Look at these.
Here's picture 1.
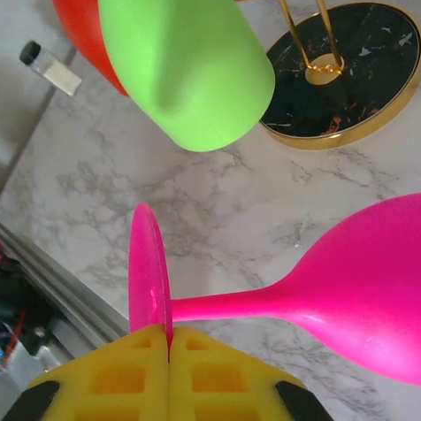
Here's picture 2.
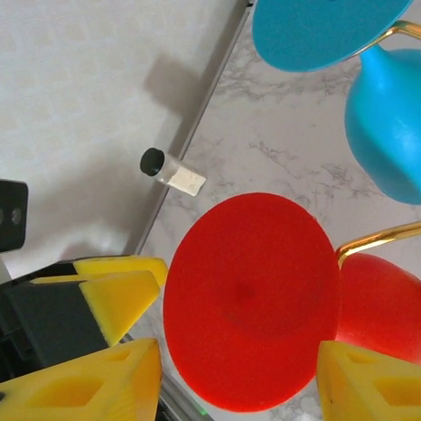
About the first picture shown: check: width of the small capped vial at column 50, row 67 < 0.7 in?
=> Nope.
